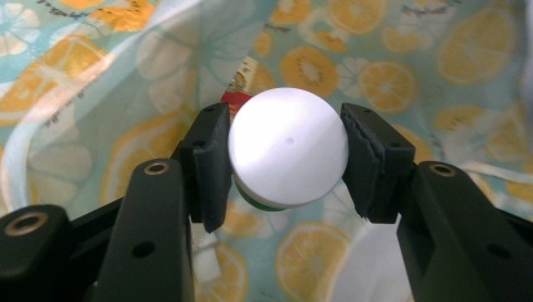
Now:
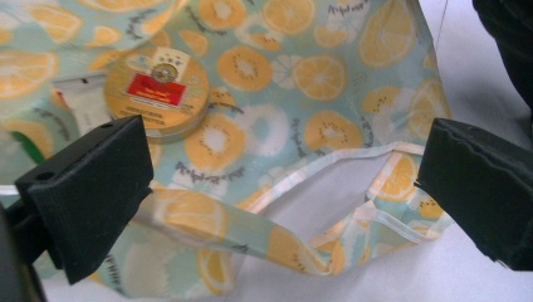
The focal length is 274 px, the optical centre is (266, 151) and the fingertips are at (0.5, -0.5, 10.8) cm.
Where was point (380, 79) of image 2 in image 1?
[460, 98]
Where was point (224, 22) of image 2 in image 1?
[287, 16]
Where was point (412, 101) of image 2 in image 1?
[496, 123]
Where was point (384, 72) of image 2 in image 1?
[467, 90]
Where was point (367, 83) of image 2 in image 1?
[443, 99]
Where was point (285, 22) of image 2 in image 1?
[352, 19]
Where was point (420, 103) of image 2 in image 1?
[504, 126]
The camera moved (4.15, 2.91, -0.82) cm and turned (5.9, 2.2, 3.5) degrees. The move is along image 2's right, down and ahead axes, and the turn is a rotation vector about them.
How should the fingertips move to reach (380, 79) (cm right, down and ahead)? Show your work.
In image 1: (460, 98)
Lens distortion: small
Corrected for the turn = (460, 98) rotated by (-5.9, -2.2, -3.5) degrees = (439, 117)
Shift in x = 439 - 380 = 59 px
Pixels from centre = 439 - 266 = 173 px
Depth = (focal length · move right - pixels from centre · move ahead) / shift = (274 · 4.15 - 173 · (-0.82)) / 59 = (1137.1 - (-141.86)) / 59 = 1278.96 / 59 = 21.7 cm
Right of the camera = (x - centre x) · depth / focal length = (380 - 266) · 21.7 / 274 = 9.0 cm
Down from the camera = (y - centre y) · depth / focal length = (79 - 151) · 21.7 / 274 = -5.7 cm
From the fingertips = (right, down, depth) - fingertips = (9.0, -5.7, 21.7) - (0.5, -0.5, 10.8) = (8.5, -5.2, 10.9) cm
Between the fingers? no
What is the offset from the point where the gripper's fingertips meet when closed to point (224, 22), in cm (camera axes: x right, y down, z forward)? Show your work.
In image 1: (287, 16)
Lens distortion: small
Corrected for the turn = (287, 16) rotated by (-5.9, -2.2, -3.5) degrees = (269, 49)
Shift in x = 269 - 224 = 45 px
Pixels from centre = 269 - 266 = 3 px
Depth = (focal length · move right - pixels from centre · move ahead) / shift = (274 · 4.15 - 3 · (-0.82)) / 45 = (1137.1 - (-2.46)) / 45 = 1139.56 / 45 = 25.3 cm
Right of the camera = (x - centre x) · depth / focal length = (224 - 266) · 25.3 / 274 = -3.9 cm
Down from the camera = (y - centre y) · depth / focal length = (22 - 151) · 25.3 / 274 = -11.9 cm
From the fingertips = (right, down, depth) - fingertips = (-3.9, -11.9, 25.3) - (0.5, -0.5, 10.8) = (-4.4, -11.4, 14.5) cm
Between the fingers? no
